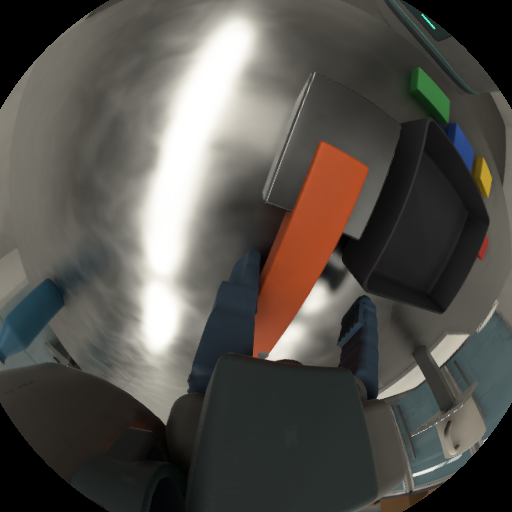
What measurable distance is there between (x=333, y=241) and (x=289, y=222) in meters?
0.026

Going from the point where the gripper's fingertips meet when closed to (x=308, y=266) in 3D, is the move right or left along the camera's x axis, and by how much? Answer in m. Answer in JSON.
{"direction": "right", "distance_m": 0.029}

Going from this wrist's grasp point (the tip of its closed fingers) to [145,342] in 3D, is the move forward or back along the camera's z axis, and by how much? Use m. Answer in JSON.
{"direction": "forward", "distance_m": 0.063}

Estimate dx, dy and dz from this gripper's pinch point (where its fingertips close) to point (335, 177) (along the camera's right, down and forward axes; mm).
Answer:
(39, -48, -77)

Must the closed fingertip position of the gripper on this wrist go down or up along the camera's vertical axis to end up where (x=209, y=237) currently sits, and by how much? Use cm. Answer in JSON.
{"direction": "up", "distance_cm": 2.6}

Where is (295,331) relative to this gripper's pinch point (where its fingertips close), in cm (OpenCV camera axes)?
(4.5, 7.5, 3.6)

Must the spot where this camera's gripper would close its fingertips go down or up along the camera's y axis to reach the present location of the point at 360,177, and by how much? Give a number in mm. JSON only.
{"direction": "up", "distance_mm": 50}

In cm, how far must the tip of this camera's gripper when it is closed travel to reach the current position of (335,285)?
7.9

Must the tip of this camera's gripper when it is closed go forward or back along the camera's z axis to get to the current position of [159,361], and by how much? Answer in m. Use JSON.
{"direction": "forward", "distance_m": 0.087}

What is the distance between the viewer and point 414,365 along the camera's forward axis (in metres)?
0.265

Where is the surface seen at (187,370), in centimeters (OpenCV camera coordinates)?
(-11.6, 19.4, 24.2)

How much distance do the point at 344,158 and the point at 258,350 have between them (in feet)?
0.467

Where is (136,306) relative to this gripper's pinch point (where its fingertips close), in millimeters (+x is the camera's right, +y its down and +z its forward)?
(-147, 52, 29)

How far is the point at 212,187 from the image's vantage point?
0.122 meters

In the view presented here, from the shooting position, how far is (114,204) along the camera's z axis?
12.5cm

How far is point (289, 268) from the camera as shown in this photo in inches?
3.75

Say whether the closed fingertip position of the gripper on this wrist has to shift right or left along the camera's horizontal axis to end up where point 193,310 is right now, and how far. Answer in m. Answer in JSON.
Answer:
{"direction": "left", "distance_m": 0.066}

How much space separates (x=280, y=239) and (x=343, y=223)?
0.035m

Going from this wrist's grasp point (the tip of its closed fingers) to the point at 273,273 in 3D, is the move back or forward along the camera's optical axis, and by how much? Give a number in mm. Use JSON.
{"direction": "back", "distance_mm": 54}

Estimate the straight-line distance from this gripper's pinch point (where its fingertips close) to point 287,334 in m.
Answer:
0.096
